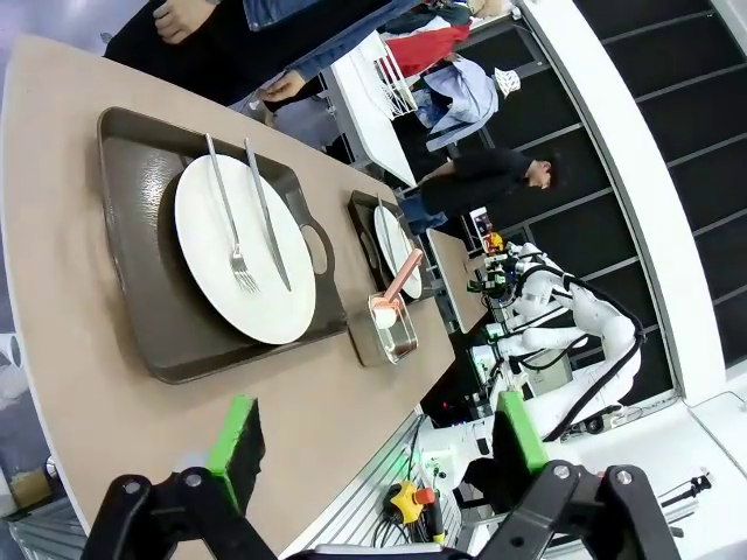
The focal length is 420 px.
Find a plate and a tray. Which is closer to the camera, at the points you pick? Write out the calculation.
Plate: at (273, 315), depth ~ 51.3 cm
Tray: at (188, 343), depth ~ 38.9 cm
Comparison: 38.9 < 51.3
Closer to the camera: tray
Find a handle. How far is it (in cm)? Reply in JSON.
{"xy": [214, 158], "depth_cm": 47.6}
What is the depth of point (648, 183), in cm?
397.4
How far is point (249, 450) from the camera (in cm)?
13.6
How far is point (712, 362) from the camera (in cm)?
373.0
